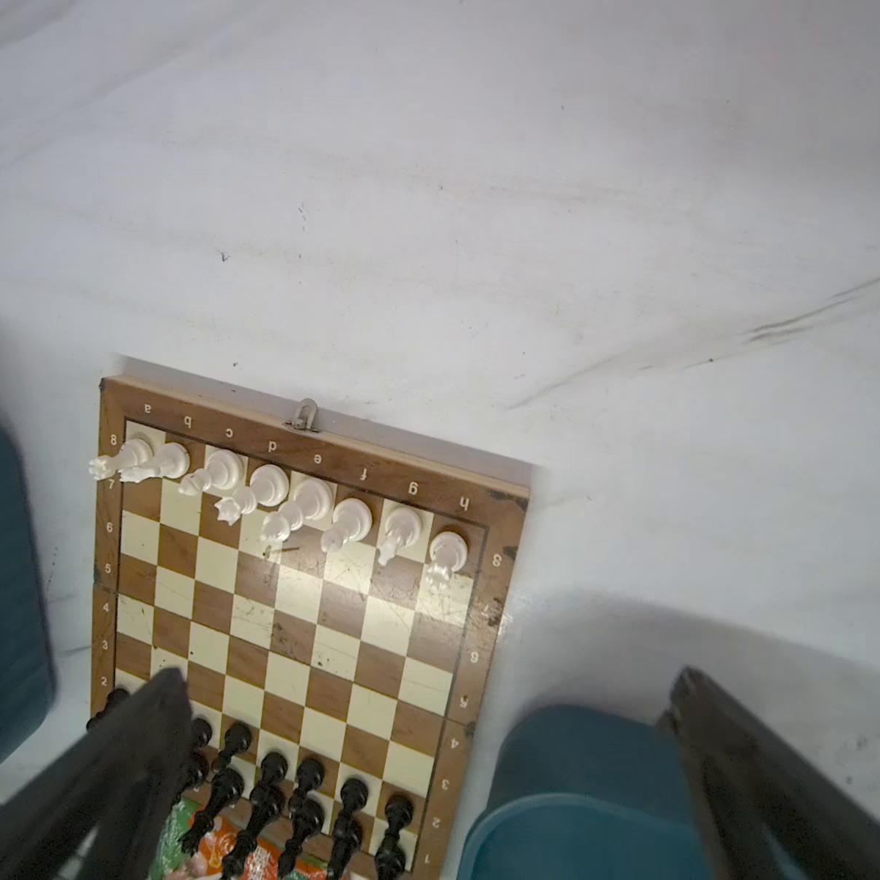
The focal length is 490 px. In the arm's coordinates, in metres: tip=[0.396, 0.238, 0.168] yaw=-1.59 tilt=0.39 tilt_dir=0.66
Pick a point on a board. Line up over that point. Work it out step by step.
Board: pixel (309, 610)
Spot straight below the gripper: (500, 472)
Offset right in the picture ≈ -0.099 m
Offset up in the picture ≈ -0.076 m
Picture right, in the arm's axes = (cos(yaw), sin(yaw)) = (cos(-1.59), sin(-1.59)) = (-0.019, -1.000)
Picture up, in the arm's axes = (-sin(yaw), cos(yaw)) = (1.000, -0.019)
Move = offset right × picture right + offset up × picture up = -0.099 × (-0.019, -1.000) + (-0.076) × (1.000, -0.019) = (-0.074, 0.100) m
Target = tip + move = (0.396, 0.238) + (-0.074, 0.100) = (0.322, 0.338) m
Distance to move = √((-0.074)² + 0.100²) = 0.124 m
Lined up to begin with (within 0.02 m)? 0.124 ≥ 0.02, so no
